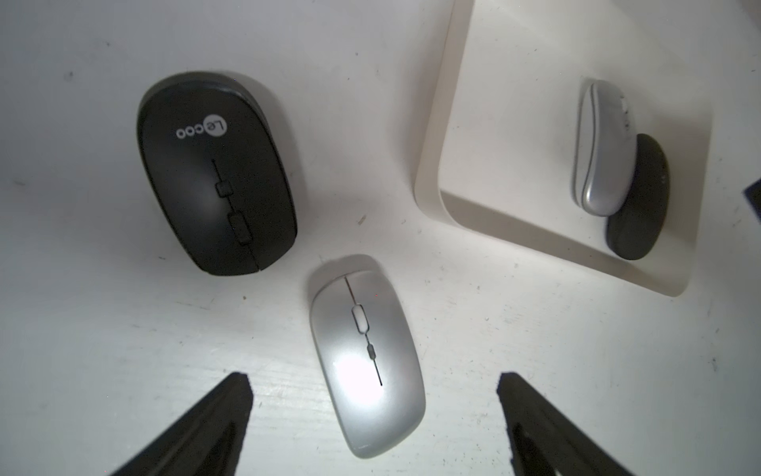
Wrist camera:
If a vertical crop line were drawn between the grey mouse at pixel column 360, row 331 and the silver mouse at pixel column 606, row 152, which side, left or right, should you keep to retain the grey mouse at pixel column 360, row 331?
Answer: left
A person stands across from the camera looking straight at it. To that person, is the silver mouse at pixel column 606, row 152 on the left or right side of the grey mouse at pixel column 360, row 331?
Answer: left
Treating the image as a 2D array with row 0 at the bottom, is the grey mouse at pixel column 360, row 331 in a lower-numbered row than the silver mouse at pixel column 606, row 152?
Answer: yes
